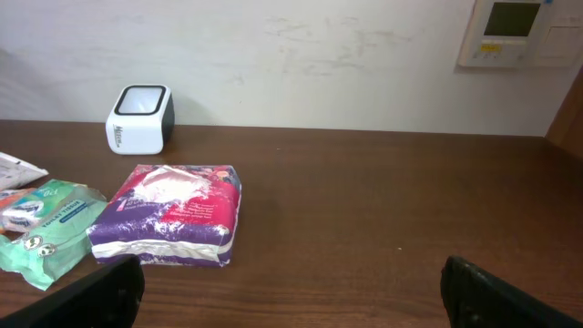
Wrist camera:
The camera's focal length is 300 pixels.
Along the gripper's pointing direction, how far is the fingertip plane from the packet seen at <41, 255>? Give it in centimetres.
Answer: Something like 13.2 centimetres.
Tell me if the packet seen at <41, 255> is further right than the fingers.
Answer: no
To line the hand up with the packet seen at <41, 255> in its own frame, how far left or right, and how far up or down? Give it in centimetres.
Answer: You'd move 22.4 centimetres to the left and 11.5 centimetres down.
